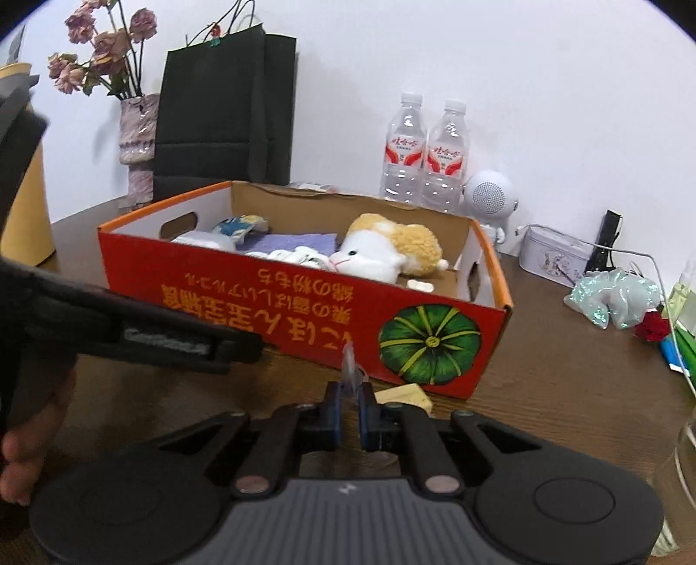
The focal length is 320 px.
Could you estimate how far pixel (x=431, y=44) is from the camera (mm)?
362

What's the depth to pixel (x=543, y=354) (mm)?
250

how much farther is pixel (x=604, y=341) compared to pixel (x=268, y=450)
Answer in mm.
212

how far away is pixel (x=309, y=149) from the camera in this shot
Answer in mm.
515

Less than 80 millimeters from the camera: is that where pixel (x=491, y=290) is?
No

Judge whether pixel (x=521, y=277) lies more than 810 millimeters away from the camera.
No

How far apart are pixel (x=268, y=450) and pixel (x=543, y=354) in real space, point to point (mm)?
263

